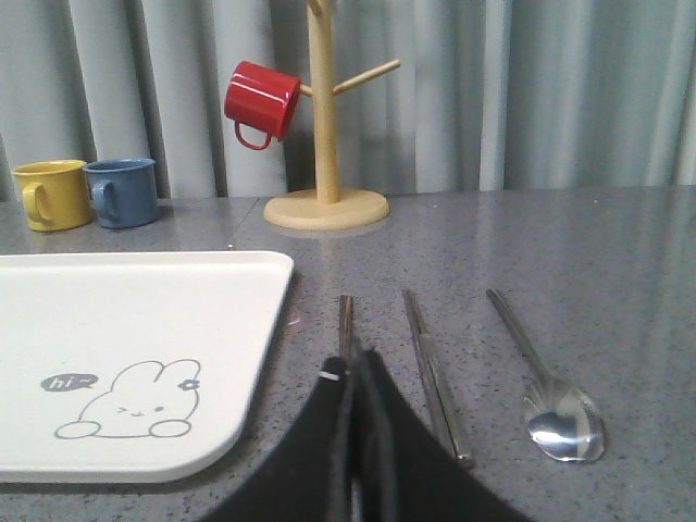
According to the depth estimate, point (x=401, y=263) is 474 millimetres from the camera.
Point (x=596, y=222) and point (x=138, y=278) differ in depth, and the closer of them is point (x=138, y=278).
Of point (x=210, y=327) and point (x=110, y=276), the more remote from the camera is point (x=110, y=276).
